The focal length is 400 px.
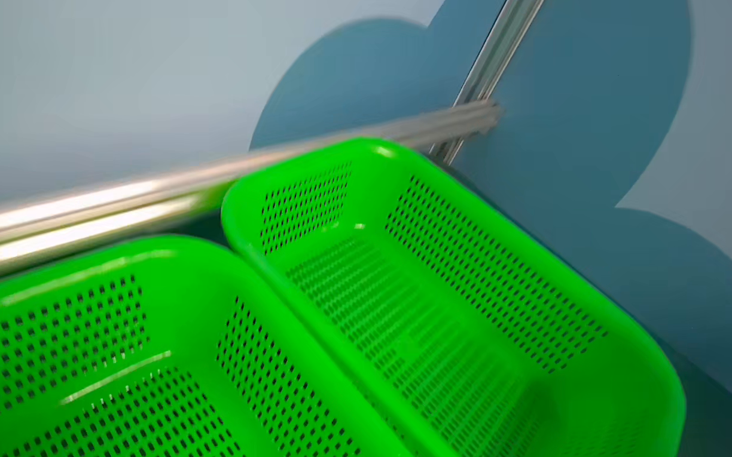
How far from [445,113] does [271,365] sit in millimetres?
457

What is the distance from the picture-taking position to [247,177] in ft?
1.122

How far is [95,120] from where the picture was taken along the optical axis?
11.89 inches

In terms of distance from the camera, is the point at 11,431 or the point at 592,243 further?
the point at 592,243

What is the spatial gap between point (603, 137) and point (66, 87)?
24.95 inches

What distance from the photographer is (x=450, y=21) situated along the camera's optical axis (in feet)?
1.870

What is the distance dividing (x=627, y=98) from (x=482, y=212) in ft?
0.959

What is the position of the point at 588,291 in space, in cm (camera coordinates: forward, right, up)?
(41.2, 20.2, -6.0)

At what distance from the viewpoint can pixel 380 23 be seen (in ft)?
1.579

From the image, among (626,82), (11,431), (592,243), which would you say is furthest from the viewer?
(592,243)

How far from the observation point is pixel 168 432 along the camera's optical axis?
0.834 ft

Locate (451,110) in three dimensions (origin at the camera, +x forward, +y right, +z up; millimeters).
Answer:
(630, 113, 149)

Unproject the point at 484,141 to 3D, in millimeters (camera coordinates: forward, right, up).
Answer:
(725, 183, 123)

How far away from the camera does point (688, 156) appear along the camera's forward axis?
0.582 m

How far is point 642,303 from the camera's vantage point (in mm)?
641

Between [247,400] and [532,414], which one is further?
[532,414]

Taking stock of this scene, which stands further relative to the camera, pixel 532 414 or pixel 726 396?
pixel 726 396

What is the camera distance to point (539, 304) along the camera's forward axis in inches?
17.02

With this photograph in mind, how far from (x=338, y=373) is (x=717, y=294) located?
22.69 inches

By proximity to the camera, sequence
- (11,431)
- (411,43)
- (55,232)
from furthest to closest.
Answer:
(411,43) > (55,232) > (11,431)

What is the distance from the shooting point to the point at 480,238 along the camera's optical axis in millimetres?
452

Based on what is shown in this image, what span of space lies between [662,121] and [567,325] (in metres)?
0.310

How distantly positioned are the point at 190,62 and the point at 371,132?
23.3cm
